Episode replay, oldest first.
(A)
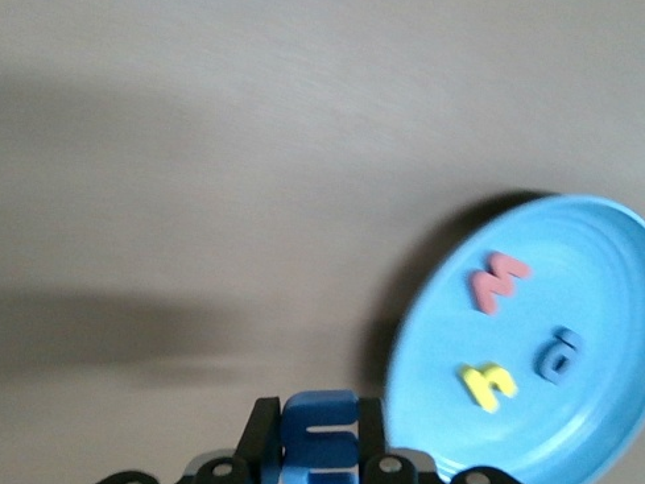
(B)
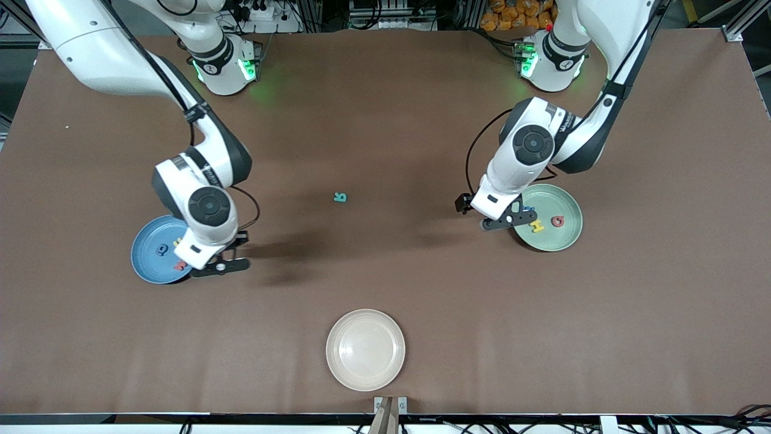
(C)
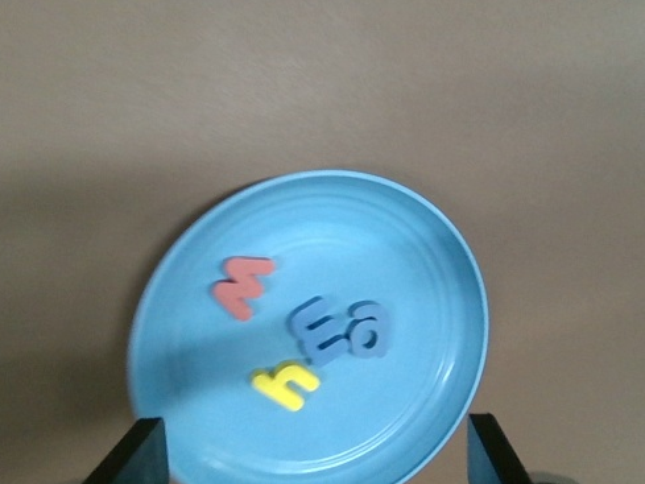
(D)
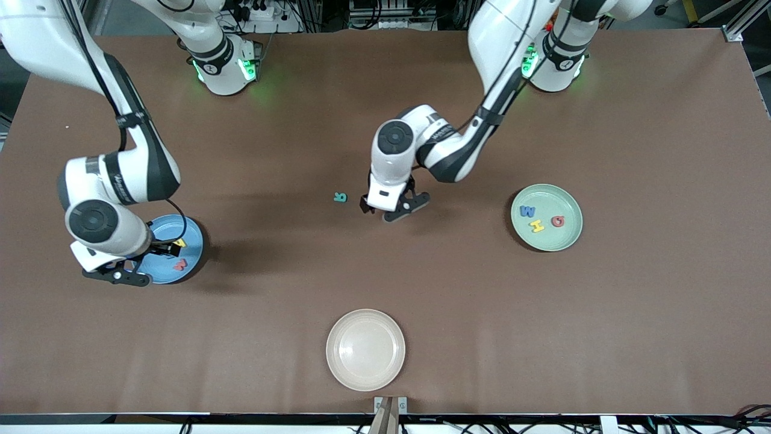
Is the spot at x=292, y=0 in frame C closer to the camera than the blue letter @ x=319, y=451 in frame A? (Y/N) N.
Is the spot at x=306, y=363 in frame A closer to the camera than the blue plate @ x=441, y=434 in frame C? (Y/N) Y.
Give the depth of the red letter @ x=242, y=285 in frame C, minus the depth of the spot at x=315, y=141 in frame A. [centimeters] 4.4 centimeters.
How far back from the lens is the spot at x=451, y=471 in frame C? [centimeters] 33.9 centimeters.
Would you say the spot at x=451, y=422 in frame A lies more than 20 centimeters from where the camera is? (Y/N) Y.
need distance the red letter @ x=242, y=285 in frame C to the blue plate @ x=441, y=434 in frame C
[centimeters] 15.1 centimeters.
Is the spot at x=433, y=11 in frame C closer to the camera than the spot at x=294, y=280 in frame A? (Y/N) N.
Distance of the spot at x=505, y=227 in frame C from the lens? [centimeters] 31.8 centimeters.
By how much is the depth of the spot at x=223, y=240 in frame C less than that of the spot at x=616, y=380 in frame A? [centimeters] 5.2 centimeters.
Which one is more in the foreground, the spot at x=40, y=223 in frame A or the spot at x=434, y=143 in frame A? The spot at x=40, y=223 in frame A.
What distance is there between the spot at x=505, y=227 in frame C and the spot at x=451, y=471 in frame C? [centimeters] 16.8 centimeters.
